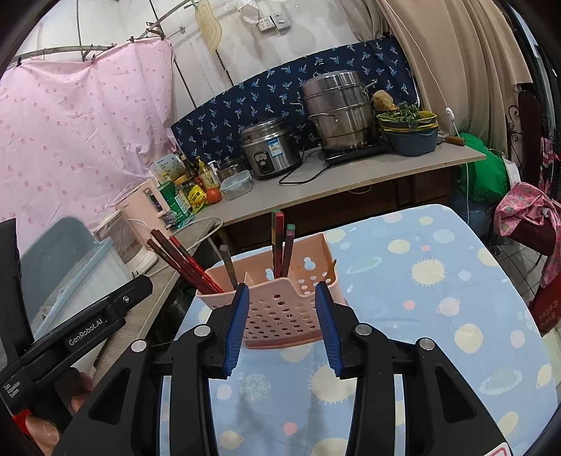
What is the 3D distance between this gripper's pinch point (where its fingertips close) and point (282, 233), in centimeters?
8.6

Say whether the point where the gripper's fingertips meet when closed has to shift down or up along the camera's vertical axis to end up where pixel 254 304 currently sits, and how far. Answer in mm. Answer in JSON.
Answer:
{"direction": "down", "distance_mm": 50}

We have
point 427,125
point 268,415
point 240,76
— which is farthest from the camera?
point 240,76

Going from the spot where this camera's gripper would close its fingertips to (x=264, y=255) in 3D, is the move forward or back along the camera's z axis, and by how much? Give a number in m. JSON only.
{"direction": "forward", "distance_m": 0.172}

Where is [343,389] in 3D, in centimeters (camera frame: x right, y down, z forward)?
(8.0, 20.0, 22.3)

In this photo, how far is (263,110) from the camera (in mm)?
1044

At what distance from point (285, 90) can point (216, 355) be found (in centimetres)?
120.4

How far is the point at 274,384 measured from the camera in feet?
0.870

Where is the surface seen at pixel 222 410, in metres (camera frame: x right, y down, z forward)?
(-0.091, 0.268, 0.244)

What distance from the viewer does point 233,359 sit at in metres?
0.074

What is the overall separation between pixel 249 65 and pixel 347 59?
0.556 metres

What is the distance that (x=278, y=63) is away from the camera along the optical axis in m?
0.957

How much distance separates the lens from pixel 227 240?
0.938 m

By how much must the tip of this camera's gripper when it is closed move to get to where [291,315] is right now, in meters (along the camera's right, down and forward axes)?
(0.012, 0.069, 0.148)

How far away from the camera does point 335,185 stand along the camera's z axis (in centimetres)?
67.8

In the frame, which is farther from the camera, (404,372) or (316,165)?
(316,165)

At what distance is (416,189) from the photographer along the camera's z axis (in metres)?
0.715

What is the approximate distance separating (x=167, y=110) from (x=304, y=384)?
146.1 centimetres

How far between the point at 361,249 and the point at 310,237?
198 millimetres

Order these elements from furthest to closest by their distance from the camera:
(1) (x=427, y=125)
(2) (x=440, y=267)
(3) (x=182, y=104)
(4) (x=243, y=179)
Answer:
(3) (x=182, y=104), (4) (x=243, y=179), (1) (x=427, y=125), (2) (x=440, y=267)

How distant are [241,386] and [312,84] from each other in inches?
36.30

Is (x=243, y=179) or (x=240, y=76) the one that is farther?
(x=240, y=76)

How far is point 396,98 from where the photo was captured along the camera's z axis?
0.822 metres

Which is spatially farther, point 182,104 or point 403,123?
point 182,104

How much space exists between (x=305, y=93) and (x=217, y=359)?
0.908m

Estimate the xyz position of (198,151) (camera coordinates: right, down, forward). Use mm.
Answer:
(-530, -533, 1235)

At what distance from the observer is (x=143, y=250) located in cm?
64.8
